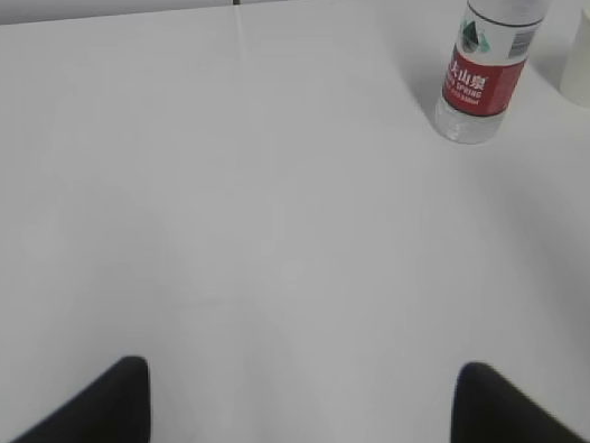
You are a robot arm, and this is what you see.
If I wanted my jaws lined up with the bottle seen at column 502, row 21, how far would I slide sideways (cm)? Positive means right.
13.9

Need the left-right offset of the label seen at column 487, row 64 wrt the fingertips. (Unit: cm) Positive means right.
13.7

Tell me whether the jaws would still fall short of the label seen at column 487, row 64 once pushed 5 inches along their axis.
Yes.

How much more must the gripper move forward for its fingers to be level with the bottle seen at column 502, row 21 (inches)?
12.4

